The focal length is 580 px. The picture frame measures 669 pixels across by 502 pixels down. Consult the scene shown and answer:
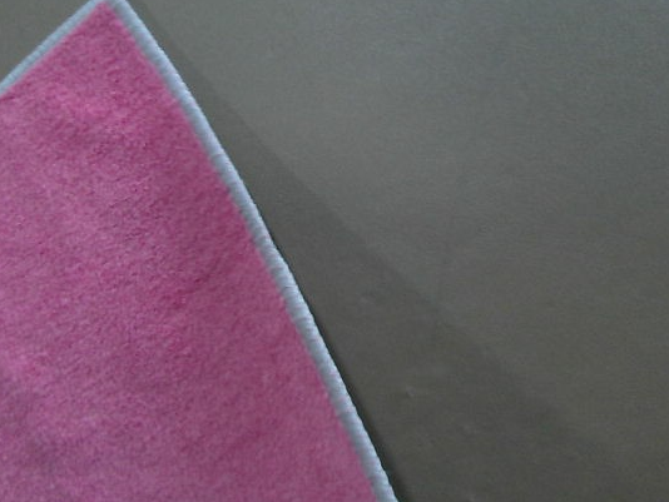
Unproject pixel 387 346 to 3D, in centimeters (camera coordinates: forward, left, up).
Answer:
(20.2, -1.9, -3.3)

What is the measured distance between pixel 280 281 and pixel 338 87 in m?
0.07

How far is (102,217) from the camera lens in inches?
9.09

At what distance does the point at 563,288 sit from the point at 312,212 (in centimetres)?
9.0

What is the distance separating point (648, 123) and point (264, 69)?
0.14 meters

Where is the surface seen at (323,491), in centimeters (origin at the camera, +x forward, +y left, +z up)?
(20.2, 0.4, -8.4)

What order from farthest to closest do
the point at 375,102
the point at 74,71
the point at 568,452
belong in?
the point at 74,71
the point at 375,102
the point at 568,452

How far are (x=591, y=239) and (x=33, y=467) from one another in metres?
0.23

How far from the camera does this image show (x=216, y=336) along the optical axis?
0.708 ft

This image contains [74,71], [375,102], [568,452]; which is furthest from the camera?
[74,71]

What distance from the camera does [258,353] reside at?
210 mm

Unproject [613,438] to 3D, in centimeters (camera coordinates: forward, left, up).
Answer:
(18.2, -8.9, -6.0)

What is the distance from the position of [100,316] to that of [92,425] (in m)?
0.04

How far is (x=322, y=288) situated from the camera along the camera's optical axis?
209 mm

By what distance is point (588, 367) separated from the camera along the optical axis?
0.18m

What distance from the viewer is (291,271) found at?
8.34 inches

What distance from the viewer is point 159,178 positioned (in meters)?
0.23

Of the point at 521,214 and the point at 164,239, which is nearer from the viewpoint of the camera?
the point at 521,214

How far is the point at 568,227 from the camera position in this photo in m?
0.19

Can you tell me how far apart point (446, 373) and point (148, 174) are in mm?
134

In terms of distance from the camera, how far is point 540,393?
0.19 meters

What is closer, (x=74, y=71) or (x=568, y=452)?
(x=568, y=452)

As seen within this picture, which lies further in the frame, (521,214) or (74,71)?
(74,71)
